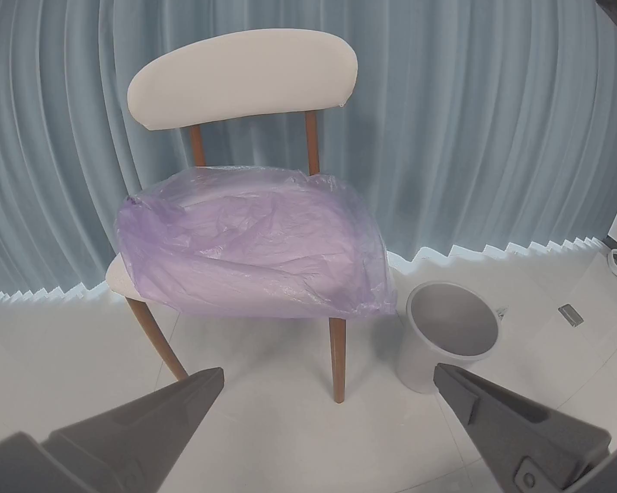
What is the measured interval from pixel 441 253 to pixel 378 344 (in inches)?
23.73

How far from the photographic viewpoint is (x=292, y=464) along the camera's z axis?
15.27 inches

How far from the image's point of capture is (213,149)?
0.64 metres

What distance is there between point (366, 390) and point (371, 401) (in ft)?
0.11

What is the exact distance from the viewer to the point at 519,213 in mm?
856

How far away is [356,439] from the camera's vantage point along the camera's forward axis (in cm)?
42.7

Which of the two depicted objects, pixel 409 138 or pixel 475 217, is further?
pixel 475 217

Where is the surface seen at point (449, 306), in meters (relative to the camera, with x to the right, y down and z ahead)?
(0.380, 0.161, 0.525)

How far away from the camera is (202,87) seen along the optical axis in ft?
1.28

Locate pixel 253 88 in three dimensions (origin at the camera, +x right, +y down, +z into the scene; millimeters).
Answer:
(-116, -324, 405)

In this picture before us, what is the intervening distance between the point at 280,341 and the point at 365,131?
730 millimetres

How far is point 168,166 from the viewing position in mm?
647

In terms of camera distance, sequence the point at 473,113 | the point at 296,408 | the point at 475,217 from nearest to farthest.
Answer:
the point at 296,408
the point at 473,113
the point at 475,217

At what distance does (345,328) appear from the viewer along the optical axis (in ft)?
1.22

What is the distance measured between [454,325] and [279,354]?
53.4 centimetres

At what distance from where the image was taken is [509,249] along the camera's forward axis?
3.304 feet

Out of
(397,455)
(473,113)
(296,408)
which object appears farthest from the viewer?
(473,113)

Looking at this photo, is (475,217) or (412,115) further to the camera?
(475,217)

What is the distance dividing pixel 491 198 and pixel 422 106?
54.9 cm

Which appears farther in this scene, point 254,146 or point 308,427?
point 254,146

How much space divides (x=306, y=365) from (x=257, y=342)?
0.19 meters

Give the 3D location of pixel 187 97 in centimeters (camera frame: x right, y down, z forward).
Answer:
(-25.8, -31.7, 39.6)

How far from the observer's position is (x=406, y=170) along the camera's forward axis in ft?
2.54
